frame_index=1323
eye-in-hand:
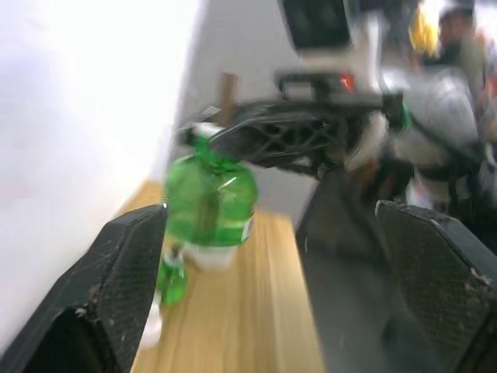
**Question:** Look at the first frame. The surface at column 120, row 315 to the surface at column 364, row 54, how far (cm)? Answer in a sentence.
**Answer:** It comes to 16.8 cm.

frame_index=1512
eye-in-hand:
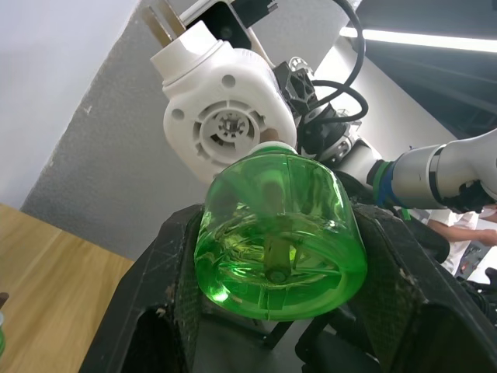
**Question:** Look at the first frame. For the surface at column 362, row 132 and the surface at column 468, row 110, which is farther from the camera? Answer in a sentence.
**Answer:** That would be the surface at column 468, row 110.

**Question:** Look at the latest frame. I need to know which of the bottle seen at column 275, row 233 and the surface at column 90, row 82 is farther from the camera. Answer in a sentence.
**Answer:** My answer is the surface at column 90, row 82.

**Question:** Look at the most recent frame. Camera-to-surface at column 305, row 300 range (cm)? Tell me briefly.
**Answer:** Roughly 8.2 cm from the viewpoint.

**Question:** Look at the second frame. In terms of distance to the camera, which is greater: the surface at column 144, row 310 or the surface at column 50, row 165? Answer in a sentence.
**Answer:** I think the surface at column 50, row 165.

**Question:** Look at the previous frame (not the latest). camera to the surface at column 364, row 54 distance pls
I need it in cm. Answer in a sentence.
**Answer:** The camera is 16.5 cm from the surface at column 364, row 54.

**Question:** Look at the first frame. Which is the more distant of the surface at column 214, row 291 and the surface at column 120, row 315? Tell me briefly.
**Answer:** The surface at column 214, row 291, by depth.

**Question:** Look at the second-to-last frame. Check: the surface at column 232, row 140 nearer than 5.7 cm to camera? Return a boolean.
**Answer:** false

